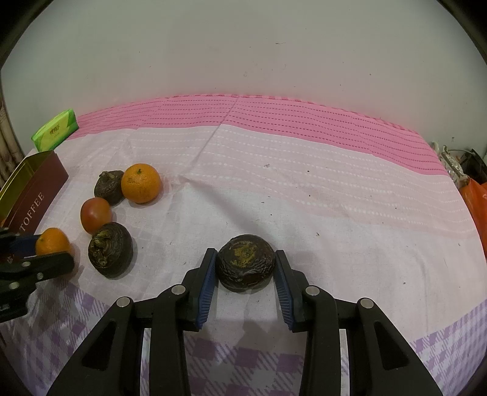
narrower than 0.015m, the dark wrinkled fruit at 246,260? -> No
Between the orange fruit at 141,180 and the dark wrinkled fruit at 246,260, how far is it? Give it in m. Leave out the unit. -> 0.109
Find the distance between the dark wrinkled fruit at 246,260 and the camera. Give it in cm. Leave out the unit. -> 10.2
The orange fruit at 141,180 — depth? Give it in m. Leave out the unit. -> 0.140
